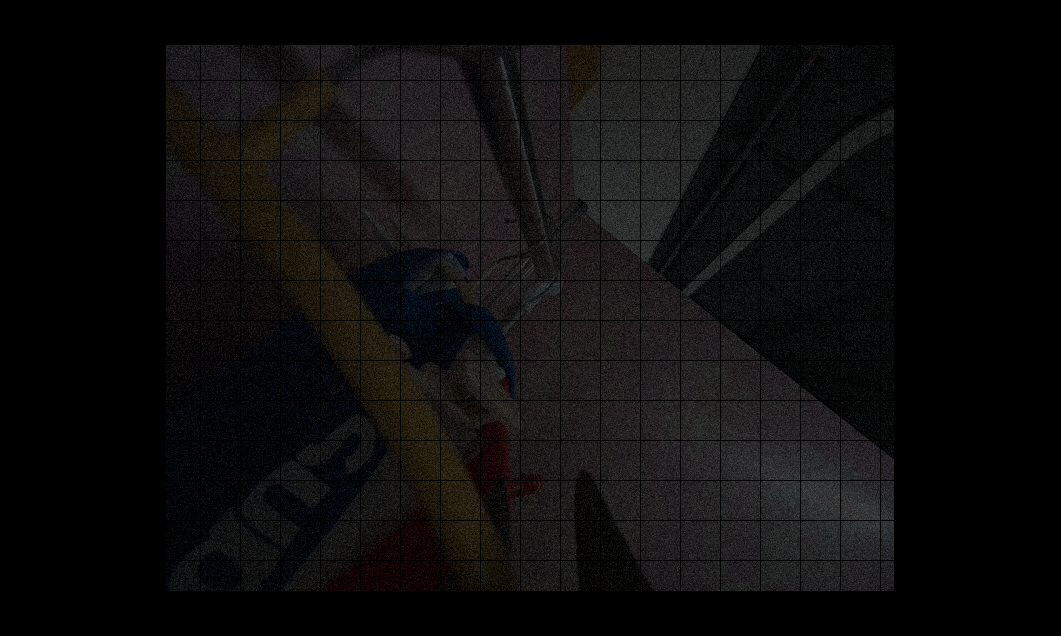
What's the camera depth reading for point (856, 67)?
123.6 cm or so.

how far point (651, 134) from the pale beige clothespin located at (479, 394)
About 227.3 cm apart.

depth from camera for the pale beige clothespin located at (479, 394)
Approximately 12.3 cm.

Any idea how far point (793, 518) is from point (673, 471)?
About 22.9 cm.

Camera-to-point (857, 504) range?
The camera is 56.0 cm from point (857, 504).

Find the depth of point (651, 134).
I'd estimate 192.1 cm.

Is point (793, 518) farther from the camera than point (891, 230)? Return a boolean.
False

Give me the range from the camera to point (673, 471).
Maybe 62.4 cm.

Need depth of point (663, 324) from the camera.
Roughly 68.5 cm.

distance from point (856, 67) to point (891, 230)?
approx 83.0 cm

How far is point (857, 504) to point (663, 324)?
About 47.2 cm apart.

